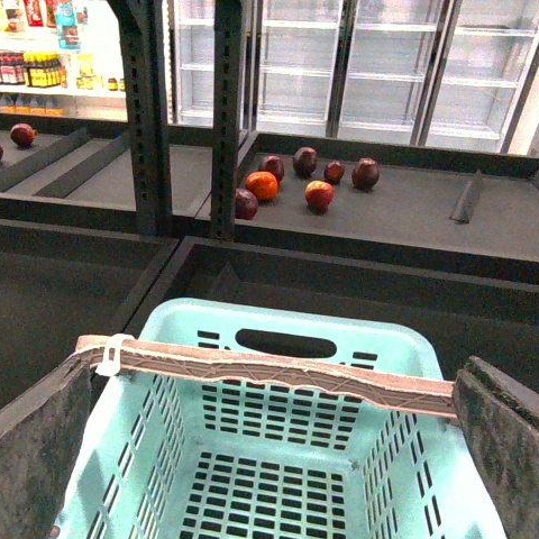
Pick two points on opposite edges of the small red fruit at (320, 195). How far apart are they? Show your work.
Physical span ≈ 7.8 cm
Edge pixels: (320, 181), (320, 210)
Span in the image = 210 - 181 = 29 px
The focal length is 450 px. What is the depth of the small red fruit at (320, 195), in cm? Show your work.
Distance = focal length · physical span / span in the image = 450 · 7.8 / 29 = 121.0 cm
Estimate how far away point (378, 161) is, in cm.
150.4
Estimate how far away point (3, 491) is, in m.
0.068
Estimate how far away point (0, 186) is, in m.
1.236
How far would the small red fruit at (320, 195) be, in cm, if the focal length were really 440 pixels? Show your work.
Distance = focal length · physical span / span in the image = 440 · 7.8 / 29 = 118.3 cm
